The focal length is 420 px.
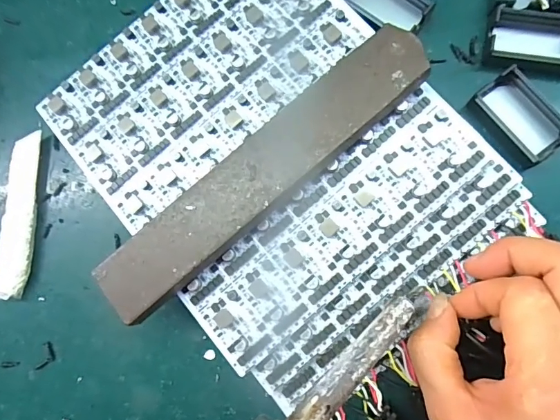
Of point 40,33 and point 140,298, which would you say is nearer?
point 140,298

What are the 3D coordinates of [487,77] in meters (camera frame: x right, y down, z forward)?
(0.124, -0.080, 0.249)

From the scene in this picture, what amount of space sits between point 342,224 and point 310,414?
0.315ft

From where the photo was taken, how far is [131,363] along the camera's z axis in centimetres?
25.4

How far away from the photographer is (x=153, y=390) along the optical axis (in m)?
0.25

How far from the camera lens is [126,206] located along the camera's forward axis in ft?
0.77

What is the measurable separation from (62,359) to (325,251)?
0.18 metres

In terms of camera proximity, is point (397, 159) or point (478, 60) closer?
point (397, 159)

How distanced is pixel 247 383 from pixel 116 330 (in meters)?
0.09

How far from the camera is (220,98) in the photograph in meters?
0.24

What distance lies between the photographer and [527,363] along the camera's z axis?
0.16 metres

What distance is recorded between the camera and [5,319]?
0.26 meters

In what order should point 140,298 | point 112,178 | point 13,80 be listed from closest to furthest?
point 140,298 → point 112,178 → point 13,80

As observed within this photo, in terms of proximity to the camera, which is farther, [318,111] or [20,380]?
[20,380]

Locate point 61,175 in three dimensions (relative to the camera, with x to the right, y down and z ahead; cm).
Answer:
(-14.3, -2.2, 27.1)

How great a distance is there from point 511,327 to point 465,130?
0.337ft

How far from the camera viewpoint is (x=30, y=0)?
0.28m

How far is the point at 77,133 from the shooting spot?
0.24 meters

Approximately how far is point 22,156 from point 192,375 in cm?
17.5

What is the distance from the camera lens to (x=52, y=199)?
0.880 ft

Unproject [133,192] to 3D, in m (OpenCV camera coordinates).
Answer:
(-0.083, -0.010, 0.235)

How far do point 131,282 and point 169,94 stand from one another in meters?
0.11

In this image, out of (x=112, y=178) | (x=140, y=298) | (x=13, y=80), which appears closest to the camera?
(x=140, y=298)
